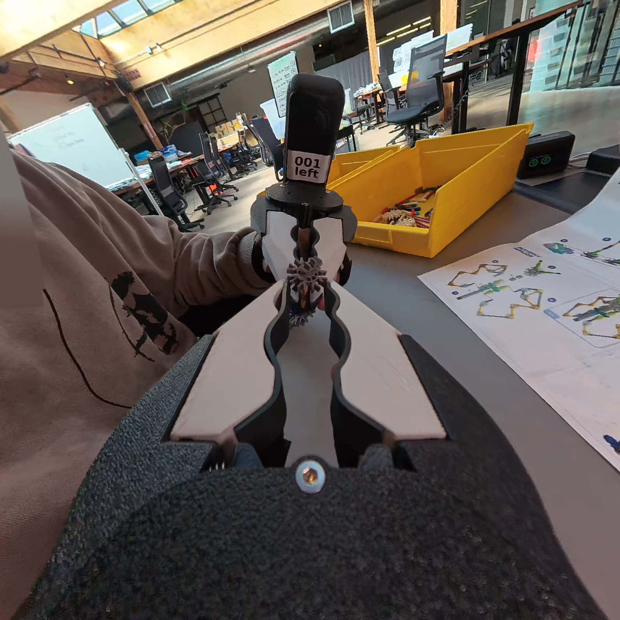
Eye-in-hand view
The distance between the camera and point column 84, row 124 comes out to 8 feet.
The distance between the camera and the whiteboard at column 76, row 148 comes out to 8 feet.
The distance between the camera and point column 157, row 168 comes out to 10 feet.
The distance between the camera and point column 405, row 187 comes out to 2 feet.
The distance between the camera and point column 168, row 199 comes out to 11 feet.
